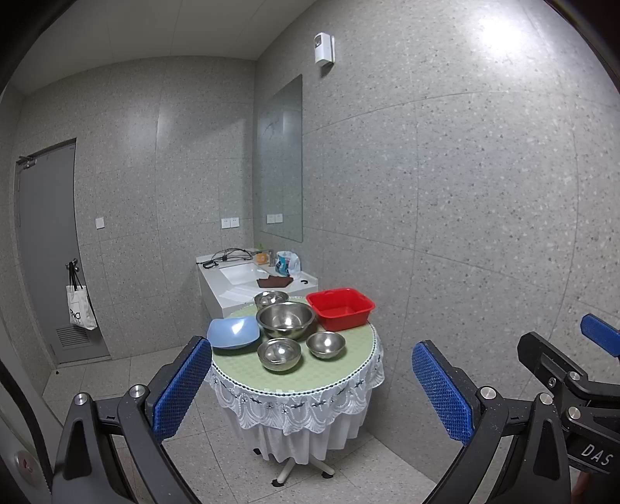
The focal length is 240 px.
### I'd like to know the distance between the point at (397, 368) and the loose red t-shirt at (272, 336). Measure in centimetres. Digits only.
Can't see any loose red t-shirt.

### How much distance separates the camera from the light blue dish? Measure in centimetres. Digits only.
74

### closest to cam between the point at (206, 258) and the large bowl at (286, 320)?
large bowl at (286, 320)

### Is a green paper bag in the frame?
No.

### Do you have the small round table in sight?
Yes.

